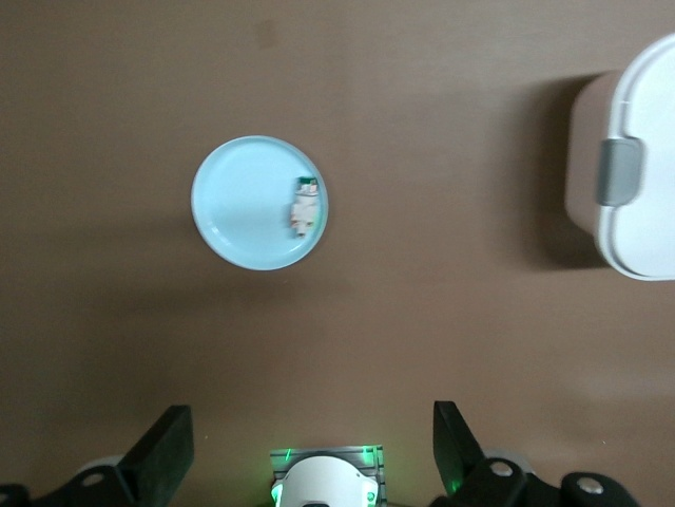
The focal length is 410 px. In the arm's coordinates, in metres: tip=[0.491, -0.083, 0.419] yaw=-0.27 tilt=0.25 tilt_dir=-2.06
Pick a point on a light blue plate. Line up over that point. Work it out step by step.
Light blue plate: pixel (245, 219)
Where the gripper would land: (349, 203)
Error right in the picture ~ -0.148 m
Error up in the picture ~ -0.019 m
Picture right, in the arm's axes = (cos(yaw), sin(yaw)) = (cos(-0.27), sin(-0.27)) = (0.964, -0.267)
Picture up, in the arm's axes = (-sin(yaw), cos(yaw)) = (0.267, 0.964)
Move = error right * picture right + error up * picture up = -0.148 * (0.964, -0.267) + (-0.019) * (0.267, 0.964) = (-0.148, 0.021) m
Goal = tip + move = (0.491, -0.083) + (-0.148, 0.021) = (0.343, -0.062) m
Distance to move = sqrt((-0.148)**2 + 0.021**2) = 0.149 m
Already lined up (within 0.02 m)? 0.149 >= 0.02, so no
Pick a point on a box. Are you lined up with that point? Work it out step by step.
Box: pixel (636, 170)
Where the gripper would land: (349, 203)
Error right in the picture ~ 0.285 m
Error up in the picture ~ 0.059 m
Picture right, in the arm's axes = (cos(yaw), sin(yaw)) = (cos(-0.27), sin(-0.27)) = (0.964, -0.267)
Picture up, in the arm's axes = (-sin(yaw), cos(yaw)) = (0.267, 0.964)
Move = error right * picture right + error up * picture up = 0.285 * (0.964, -0.267) + 0.059 * (0.267, 0.964) = (0.290, -0.019) m
Goal = tip + move = (0.491, -0.083) + (0.290, -0.019) = (0.781, -0.102) m
Distance to move = sqrt(0.290**2 + (-0.019)**2) = 0.291 m
Lined up (within 0.02 m)? 0.291 >= 0.02, so no
